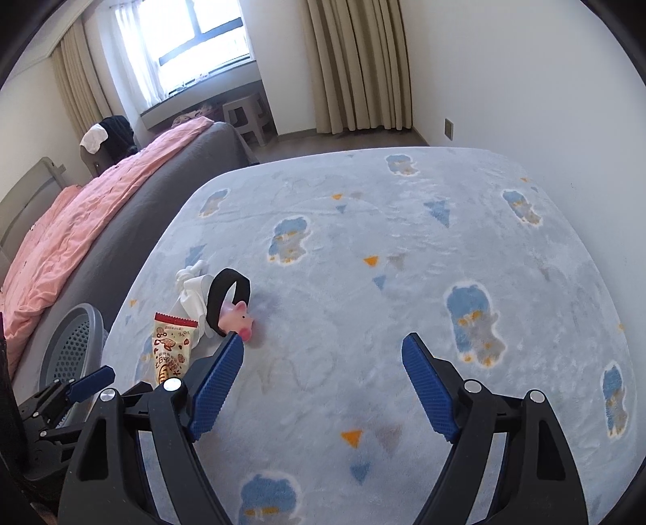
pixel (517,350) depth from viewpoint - 0.16 m
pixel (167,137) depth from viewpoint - 0.75 m
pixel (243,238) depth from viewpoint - 0.32 m
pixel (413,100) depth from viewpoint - 1.31 m
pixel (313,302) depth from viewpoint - 0.24 m
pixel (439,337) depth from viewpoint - 0.19 m
